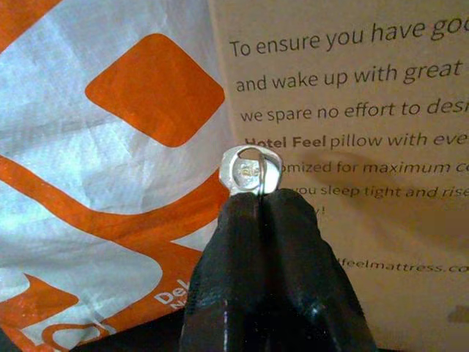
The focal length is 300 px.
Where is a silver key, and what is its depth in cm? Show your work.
Location: (258, 176)
Edge pixels: (220, 170), (281, 170)
Size in the image = 281 - 220 = 61 px
Physical size ≈ 2.2 cm
Depth = focal length · physical size / size in the image = 300 · 2.2 / 61 = 10.8 cm
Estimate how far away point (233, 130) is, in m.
0.128
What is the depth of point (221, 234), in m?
0.071
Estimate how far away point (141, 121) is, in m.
0.167
